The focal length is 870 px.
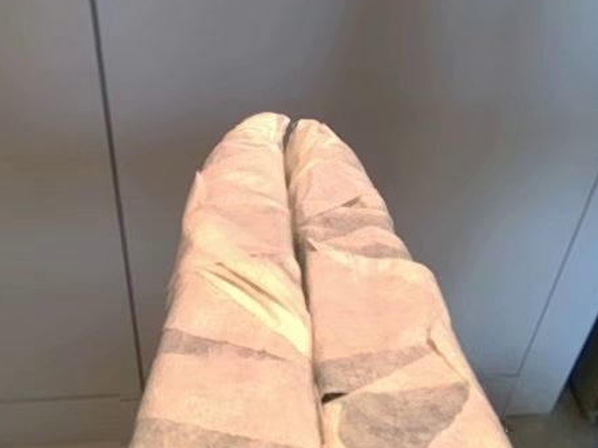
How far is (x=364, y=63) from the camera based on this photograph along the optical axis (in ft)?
2.47

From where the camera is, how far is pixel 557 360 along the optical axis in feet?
3.76

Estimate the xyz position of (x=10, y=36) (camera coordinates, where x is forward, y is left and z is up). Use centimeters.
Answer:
(67.7, 23.2, 15.0)

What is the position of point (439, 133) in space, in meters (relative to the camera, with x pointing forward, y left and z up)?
(0.825, -0.125, 0.085)

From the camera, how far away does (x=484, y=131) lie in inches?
32.82

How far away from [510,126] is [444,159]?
0.07m

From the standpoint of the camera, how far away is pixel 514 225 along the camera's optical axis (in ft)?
3.08

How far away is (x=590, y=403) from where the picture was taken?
119.8 cm

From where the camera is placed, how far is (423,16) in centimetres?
72.6

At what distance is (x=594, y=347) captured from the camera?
1.18 m

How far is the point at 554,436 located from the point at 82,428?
622 millimetres

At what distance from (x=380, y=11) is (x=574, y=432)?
737 millimetres

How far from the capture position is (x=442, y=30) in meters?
0.74

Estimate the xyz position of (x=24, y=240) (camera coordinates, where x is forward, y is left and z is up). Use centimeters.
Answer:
(85.3, 27.6, -1.5)

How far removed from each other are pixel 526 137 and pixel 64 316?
0.51 m

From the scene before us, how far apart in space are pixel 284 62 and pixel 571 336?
0.57 m

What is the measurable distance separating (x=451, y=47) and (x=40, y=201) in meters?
0.40

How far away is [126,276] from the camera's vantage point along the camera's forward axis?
0.92 meters
